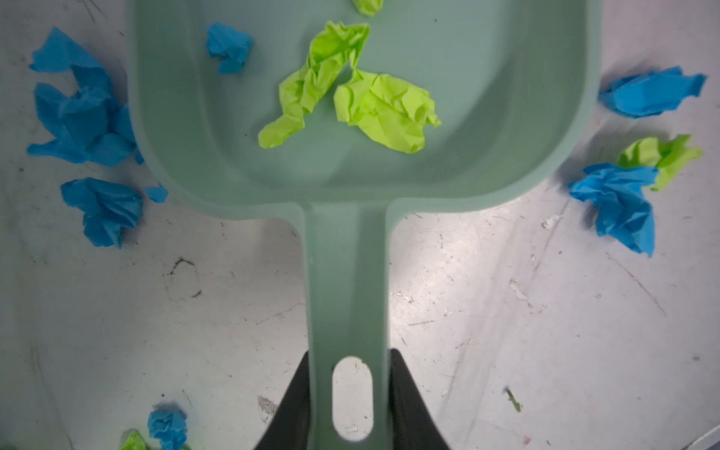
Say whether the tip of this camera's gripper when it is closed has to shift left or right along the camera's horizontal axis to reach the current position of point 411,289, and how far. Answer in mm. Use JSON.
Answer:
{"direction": "right", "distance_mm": 29}

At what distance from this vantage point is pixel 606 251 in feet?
0.374

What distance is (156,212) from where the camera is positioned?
123 mm

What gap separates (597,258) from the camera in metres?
0.115

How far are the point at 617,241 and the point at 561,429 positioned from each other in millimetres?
101

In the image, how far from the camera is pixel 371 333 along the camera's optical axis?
76 mm

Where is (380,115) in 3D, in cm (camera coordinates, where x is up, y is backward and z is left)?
(3.9, -9.9, -1.1)

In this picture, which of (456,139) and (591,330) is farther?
(591,330)

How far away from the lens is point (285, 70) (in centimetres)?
10.3

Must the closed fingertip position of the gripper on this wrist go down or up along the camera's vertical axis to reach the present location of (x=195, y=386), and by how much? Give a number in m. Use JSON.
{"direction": "down", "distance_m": 0.039}

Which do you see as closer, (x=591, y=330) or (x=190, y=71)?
(x=190, y=71)

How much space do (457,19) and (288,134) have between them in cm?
7.7

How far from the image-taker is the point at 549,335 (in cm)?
12.5

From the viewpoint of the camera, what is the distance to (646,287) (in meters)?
0.117

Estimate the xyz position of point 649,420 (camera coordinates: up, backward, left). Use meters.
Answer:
(-0.098, -0.133, -0.156)

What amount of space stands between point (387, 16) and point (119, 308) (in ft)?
0.620

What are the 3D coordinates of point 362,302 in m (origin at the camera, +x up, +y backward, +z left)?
(-0.023, -0.076, -0.003)

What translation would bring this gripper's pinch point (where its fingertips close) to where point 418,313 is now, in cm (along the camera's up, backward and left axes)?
(0.8, -3.3, -3.3)

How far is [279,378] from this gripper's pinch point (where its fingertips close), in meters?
0.071

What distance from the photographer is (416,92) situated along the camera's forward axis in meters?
0.093

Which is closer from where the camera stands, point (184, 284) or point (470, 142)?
point (470, 142)

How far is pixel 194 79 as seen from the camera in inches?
4.04

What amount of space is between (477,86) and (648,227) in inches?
3.28

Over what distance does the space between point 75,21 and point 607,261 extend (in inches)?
9.90

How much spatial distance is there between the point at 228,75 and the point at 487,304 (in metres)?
0.151
